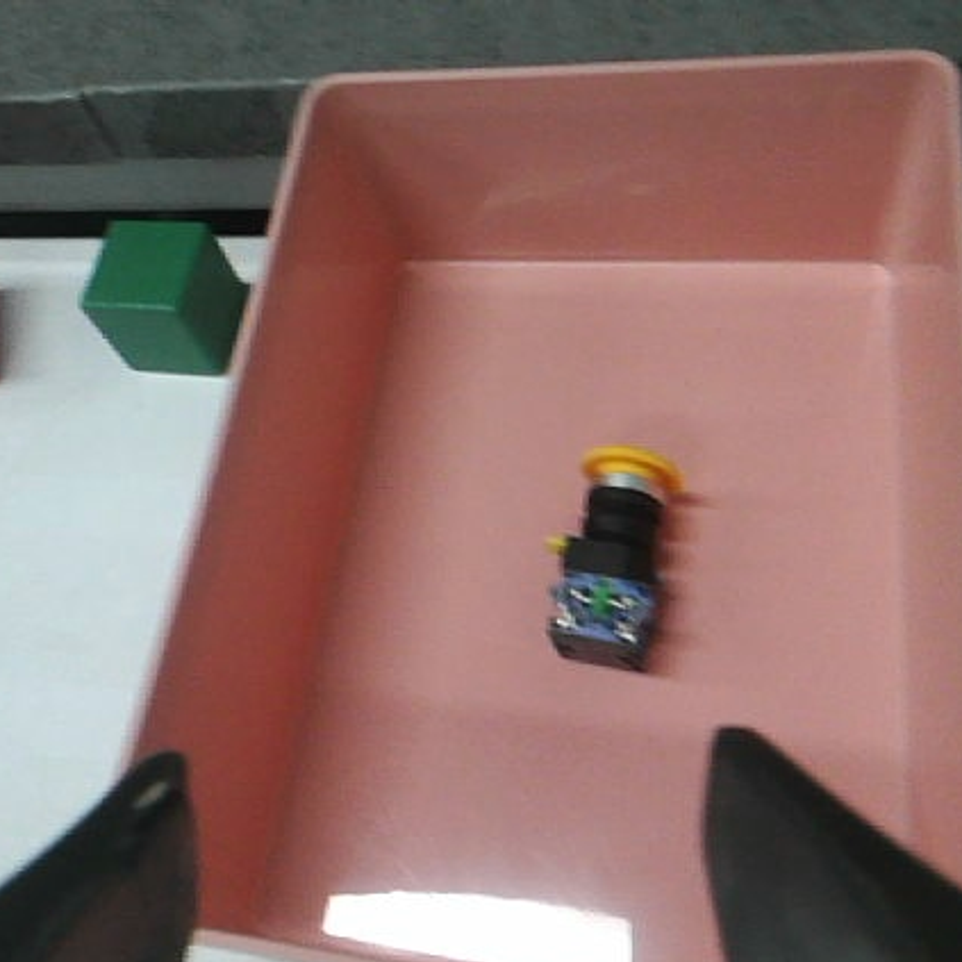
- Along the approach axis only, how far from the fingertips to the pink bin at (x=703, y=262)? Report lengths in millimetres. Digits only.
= 401
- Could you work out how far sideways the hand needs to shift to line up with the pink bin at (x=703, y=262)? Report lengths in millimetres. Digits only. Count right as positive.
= 109
